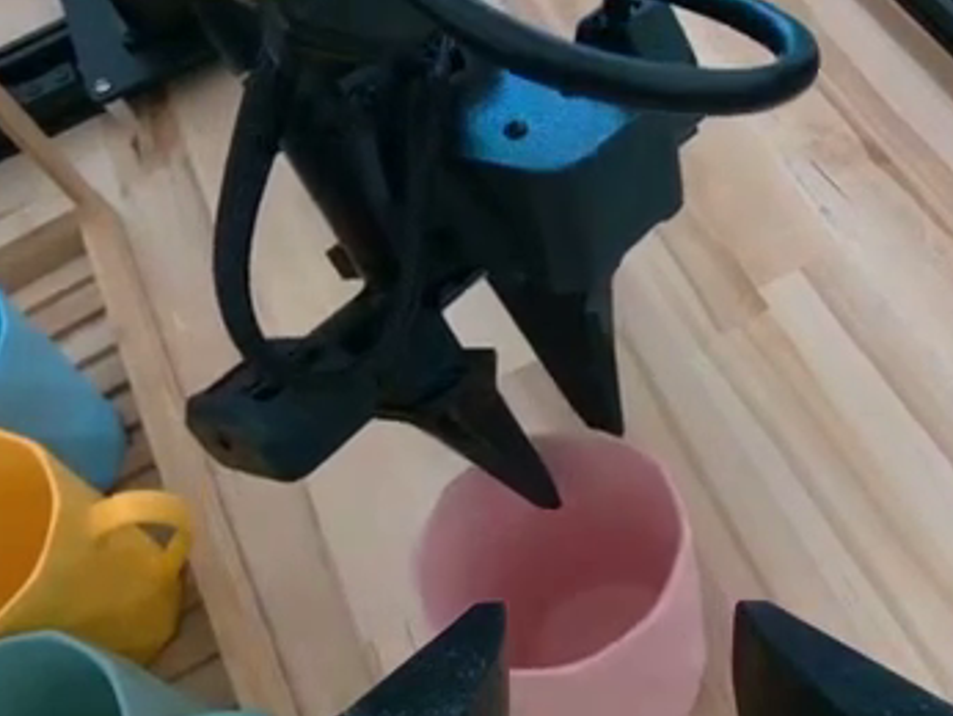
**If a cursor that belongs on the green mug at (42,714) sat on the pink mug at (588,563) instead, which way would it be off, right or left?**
Right

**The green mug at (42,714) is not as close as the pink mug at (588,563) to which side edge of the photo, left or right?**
Right

